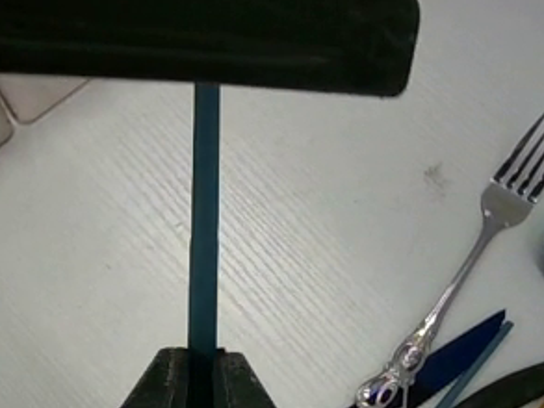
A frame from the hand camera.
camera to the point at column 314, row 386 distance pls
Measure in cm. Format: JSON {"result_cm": 37.3}
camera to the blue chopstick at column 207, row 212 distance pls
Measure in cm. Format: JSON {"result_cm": 13.9}
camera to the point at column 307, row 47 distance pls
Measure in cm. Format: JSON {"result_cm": 9.1}
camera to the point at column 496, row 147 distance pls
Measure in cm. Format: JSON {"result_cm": 43.3}
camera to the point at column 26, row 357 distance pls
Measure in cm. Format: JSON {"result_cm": 36.9}
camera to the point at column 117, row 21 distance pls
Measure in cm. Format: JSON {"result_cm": 8.0}
